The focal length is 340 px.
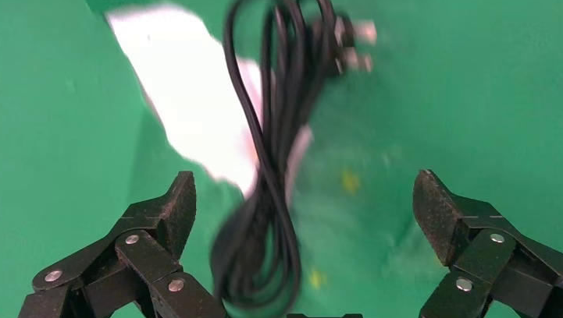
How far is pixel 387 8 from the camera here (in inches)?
8.01

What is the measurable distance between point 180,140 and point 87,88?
8.6 cm

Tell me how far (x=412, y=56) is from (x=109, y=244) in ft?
0.616

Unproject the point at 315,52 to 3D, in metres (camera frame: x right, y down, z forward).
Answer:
(0.020, -0.062, 0.200)

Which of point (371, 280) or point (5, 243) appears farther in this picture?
point (5, 243)

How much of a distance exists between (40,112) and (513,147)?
339mm

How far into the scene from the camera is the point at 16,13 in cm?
26.4

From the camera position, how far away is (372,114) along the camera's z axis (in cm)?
21.4

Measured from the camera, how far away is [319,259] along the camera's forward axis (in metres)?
0.235

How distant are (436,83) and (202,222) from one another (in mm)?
184

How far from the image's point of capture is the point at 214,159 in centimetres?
24.2

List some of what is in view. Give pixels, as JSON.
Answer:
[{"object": "power cord", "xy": [269, 159]}]

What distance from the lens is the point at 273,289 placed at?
24.0cm

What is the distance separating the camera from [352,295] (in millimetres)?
234

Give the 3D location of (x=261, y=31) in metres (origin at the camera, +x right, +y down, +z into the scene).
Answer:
(-0.012, -0.079, 0.210)

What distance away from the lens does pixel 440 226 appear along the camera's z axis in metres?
0.130

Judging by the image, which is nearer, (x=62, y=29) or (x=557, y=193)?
(x=557, y=193)
